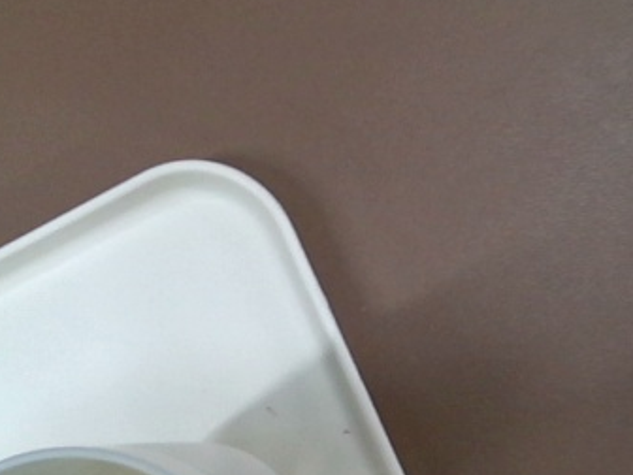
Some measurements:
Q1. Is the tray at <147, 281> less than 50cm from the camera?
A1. Yes

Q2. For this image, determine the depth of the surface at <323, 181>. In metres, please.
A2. About 0.223m

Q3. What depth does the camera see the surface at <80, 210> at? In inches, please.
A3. About 8.8in

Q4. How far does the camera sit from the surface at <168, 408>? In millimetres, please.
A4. About 222mm

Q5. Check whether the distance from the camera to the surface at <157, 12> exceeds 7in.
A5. Yes

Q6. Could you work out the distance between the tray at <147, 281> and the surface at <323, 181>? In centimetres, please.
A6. About 6.2cm

